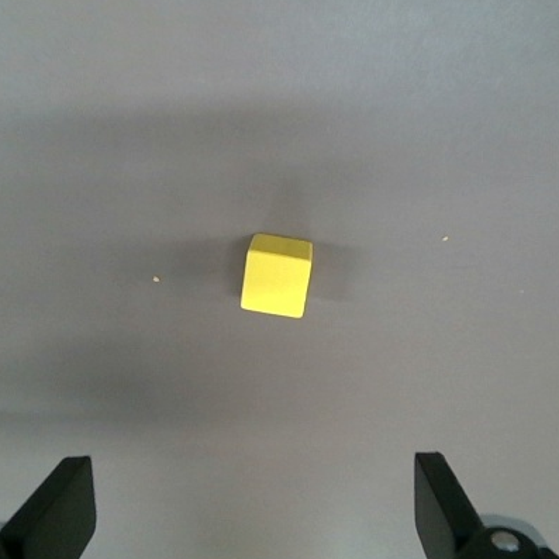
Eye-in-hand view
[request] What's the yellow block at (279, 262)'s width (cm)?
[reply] About 4.8 cm, judging by the image.
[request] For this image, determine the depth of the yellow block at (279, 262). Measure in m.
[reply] Looks like 0.411 m.
